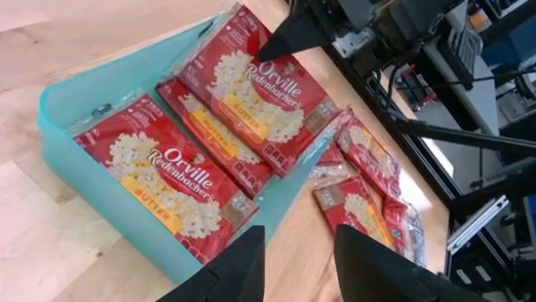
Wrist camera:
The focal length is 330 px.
Input: Work out how far the teal tray at (x=102, y=84) is from the red popcorn bag at (x=243, y=165).
A. 65 cm
B. 15 cm
C. 32 cm
D. 7 cm
Output: B
Input: How long does the red popcorn bag at (x=243, y=165) measure from end to end?
A. 14 cm
B. 4 cm
C. 8 cm
Output: A
Input: Is the red popcorn bag at (x=243, y=165) farther from the camera than the teal tray at (x=102, y=84), or is it the other way around?
A. the red popcorn bag
B. the teal tray
Output: A
